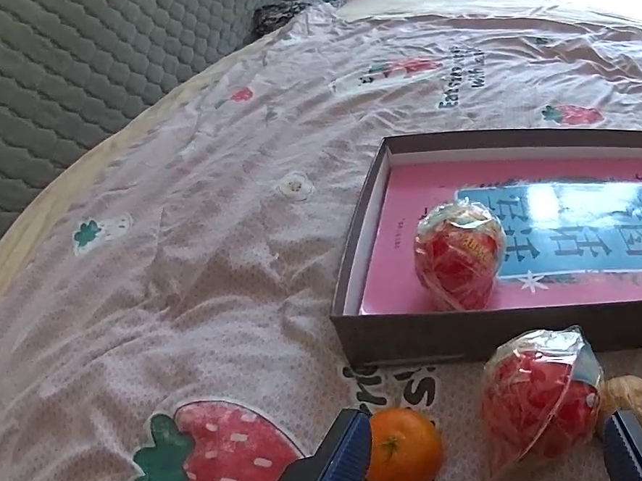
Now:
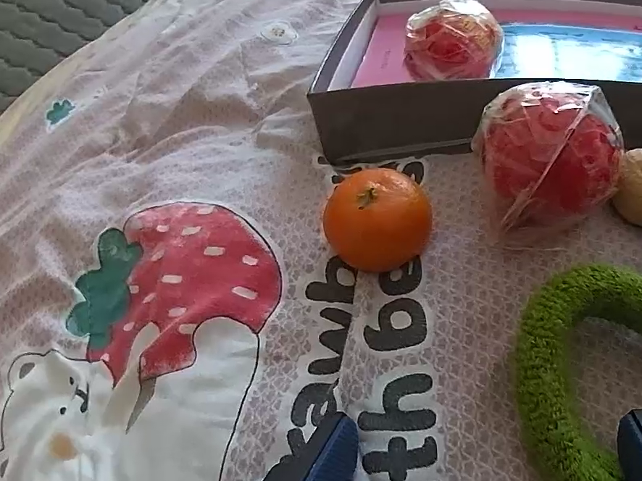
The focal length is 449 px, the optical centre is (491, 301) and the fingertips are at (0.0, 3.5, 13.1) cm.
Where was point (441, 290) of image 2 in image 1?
out of view
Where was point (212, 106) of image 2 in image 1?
[237, 275]
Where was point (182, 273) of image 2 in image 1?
[237, 478]
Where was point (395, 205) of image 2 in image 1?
[413, 452]
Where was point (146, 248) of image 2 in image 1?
[198, 442]
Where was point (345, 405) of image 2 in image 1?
out of view
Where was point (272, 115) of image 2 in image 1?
[295, 296]
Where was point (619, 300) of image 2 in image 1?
out of view
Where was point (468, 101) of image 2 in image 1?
[473, 325]
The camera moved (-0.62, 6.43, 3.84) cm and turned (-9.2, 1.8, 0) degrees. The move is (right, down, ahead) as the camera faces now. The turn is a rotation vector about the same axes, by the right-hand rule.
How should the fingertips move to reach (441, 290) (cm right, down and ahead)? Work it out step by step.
Same point in image 1: out of view, so can't triangulate
Depth ≈ 15.2 cm
Right of the camera = (x - centre x) · depth / focal length = (441 - 491) · 15.2 / 449 = -1.7 cm
Down from the camera = (y - centre y) · depth / focal length = (290 - 301) · 15.2 / 449 = -0.4 cm
From the fingertips = (right, down, depth) - fingertips = (-1.7, -0.4, 15.2) - (0.0, 3.5, 13.1) = (-1.7, -3.9, 2.1) cm
Would the fingertips close on that exact spot? no
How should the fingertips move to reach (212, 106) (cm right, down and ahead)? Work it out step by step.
Same point in image 1: (237, 275)
Lens distortion: too large to triangulate
Depth ≈ 23.0 cm
Right of the camera ≈ -18.2 cm
Down from the camera ≈ -12.7 cm
From the fingertips = (right, down, depth) - fingertips = (-18.2, -12.7, 23.0) - (0.0, 3.5, 13.1) = (-18.2, -16.2, 9.9) cm
Would the fingertips close on that exact spot? no
